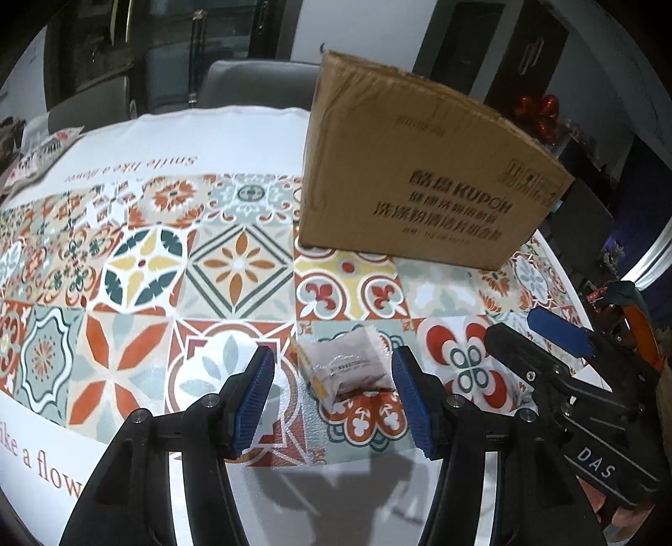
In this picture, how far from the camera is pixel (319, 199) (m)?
roughly 0.177 metres
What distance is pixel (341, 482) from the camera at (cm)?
roughly 12.2 centimetres
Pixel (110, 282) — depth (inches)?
roughly 6.3 inches
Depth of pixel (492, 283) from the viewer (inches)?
roughly 10.0 inches
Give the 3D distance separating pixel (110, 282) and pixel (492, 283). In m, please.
roughly 0.382 metres
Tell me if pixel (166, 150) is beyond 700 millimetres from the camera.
no
